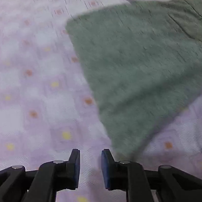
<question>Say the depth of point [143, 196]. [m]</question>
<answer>roughly 0.067 metres</answer>
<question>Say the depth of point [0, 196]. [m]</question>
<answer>roughly 0.059 metres</answer>
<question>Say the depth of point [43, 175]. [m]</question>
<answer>roughly 0.084 metres</answer>
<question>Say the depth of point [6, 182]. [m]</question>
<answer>roughly 0.072 metres</answer>
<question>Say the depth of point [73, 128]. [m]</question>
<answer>roughly 0.226 metres</answer>
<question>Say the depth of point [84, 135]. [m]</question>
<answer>roughly 0.220 metres</answer>
